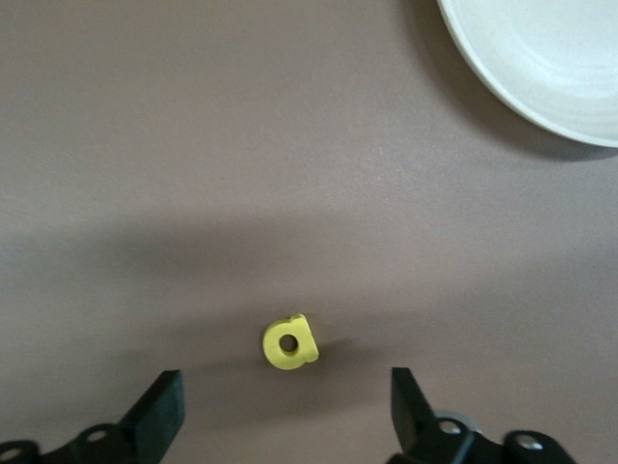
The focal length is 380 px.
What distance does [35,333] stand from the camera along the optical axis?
186 millimetres

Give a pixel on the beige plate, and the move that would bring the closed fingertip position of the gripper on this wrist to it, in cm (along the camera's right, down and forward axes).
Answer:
(541, 58), offset (12.7, -15.3, 2.5)

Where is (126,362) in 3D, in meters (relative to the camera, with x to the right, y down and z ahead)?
(-0.095, 0.064, 0.190)

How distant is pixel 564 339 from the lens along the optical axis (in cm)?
20.8

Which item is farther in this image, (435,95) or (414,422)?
(435,95)

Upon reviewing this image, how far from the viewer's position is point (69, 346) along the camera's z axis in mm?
187

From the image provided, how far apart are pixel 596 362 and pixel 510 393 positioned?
5.3 centimetres

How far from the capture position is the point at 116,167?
18.2 cm

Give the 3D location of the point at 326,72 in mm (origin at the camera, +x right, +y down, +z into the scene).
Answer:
(7, -82, 186)

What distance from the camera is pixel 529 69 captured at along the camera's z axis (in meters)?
0.188

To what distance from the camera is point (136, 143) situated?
182 millimetres

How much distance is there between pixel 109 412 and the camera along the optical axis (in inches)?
7.55

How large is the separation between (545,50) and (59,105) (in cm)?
24.3

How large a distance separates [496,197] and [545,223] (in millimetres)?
31

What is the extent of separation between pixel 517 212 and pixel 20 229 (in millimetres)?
253

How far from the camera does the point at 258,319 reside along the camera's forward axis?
0.194 meters

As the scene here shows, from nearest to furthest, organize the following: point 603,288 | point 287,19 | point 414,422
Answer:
point 414,422 → point 287,19 → point 603,288

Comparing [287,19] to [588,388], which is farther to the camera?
[588,388]
